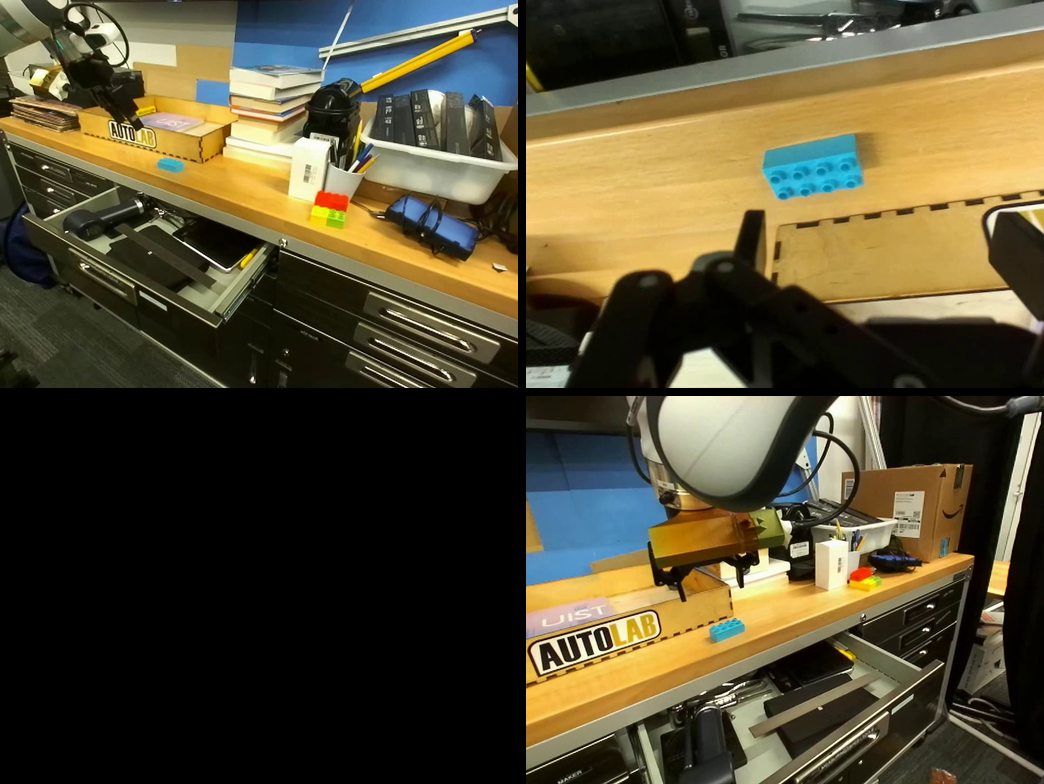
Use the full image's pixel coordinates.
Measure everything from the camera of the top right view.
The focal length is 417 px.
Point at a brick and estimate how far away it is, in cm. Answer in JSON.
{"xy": [813, 167], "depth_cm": 28.6}
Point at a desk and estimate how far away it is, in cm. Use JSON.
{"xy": [627, 181], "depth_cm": 33.9}
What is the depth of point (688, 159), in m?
0.32
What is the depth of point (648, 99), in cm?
31.5
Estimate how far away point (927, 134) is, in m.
0.28
